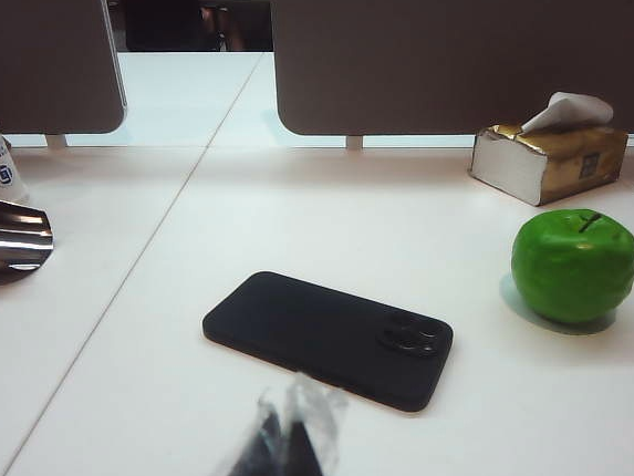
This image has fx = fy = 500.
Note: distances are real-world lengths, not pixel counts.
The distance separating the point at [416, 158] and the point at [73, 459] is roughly 502 mm.
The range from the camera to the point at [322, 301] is 369 mm.
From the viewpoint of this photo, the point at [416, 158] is 642 mm away.
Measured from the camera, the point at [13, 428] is 291 mm away.
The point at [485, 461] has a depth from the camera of 262 mm.
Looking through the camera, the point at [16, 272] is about 432 mm away.
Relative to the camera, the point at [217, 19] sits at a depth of 3329 mm.
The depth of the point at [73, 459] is 271 mm.
